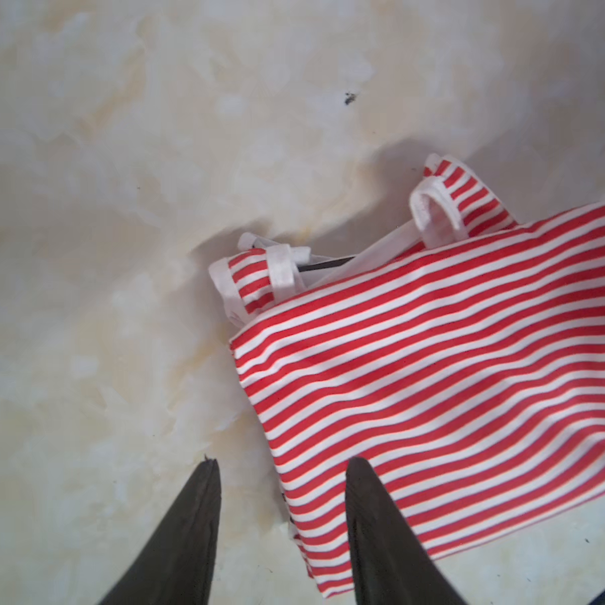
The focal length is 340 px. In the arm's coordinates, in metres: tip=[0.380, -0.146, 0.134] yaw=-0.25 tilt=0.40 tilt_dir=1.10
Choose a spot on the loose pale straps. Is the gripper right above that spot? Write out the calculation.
Loose pale straps: at (436, 217)
Spot straight below the gripper: (257, 386)
Gap right in the picture ~ 0.111 m
Gap up in the picture ~ 0.086 m
Picture right, in the arm's axes = (cos(yaw), sin(yaw)) = (cos(-0.25), sin(-0.25)) = (0.969, -0.247)
Picture up, in the arm's axes = (-sin(yaw), cos(yaw)) = (0.247, 0.969)
Move = gap right * picture right + gap up * picture up = 0.111 * (0.969, -0.247) + 0.086 * (0.247, 0.969) = (0.129, 0.056) m
Target = tip + move = (0.380, -0.146) + (0.129, 0.056) = (0.509, -0.090) m
Length of the move = sqrt(0.129**2 + 0.056**2) = 0.141 m
Lined up (within 0.02 m)? 0.141 >= 0.02, so no
